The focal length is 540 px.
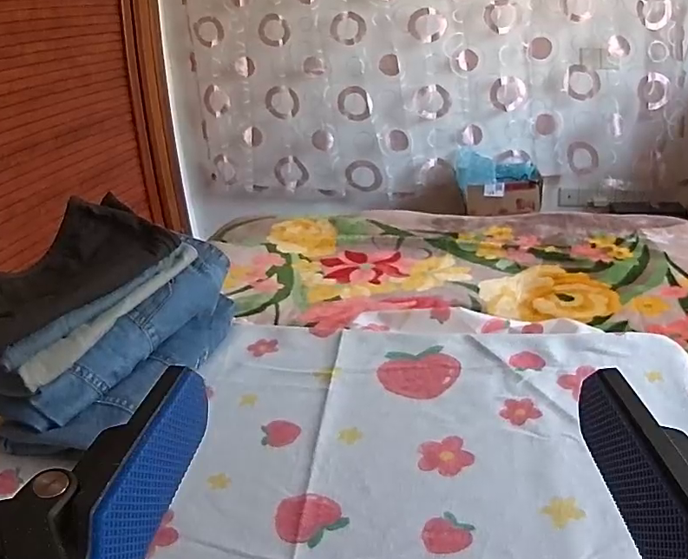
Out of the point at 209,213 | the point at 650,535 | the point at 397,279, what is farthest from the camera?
the point at 209,213

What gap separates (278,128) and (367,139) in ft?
1.276

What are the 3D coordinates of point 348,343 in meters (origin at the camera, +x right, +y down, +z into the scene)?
(0.004, 0.064, 0.544)

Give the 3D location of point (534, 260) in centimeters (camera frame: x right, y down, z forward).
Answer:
(45.2, -4.1, 123.4)

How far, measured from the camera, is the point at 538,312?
1030 millimetres

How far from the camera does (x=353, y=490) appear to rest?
1.209ft

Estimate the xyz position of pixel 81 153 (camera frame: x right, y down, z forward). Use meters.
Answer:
(-0.623, -0.281, 1.137)

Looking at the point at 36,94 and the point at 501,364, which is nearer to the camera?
the point at 501,364

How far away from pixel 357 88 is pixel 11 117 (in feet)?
4.664

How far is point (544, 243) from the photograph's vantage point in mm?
1308

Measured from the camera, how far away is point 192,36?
6.945 feet

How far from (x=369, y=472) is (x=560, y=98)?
6.105 feet

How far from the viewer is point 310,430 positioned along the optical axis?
1.422 feet

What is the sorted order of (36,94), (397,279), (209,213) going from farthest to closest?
(209,213) > (397,279) > (36,94)

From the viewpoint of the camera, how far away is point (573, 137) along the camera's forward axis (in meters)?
1.893

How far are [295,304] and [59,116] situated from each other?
2.249 ft

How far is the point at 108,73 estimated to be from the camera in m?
1.196

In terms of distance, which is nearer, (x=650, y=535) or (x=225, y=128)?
(x=650, y=535)

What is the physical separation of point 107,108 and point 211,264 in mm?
898

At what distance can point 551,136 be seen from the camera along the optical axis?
191.8 centimetres

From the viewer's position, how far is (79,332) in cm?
42.2

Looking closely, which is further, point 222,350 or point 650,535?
point 222,350

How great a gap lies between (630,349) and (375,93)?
5.819 ft
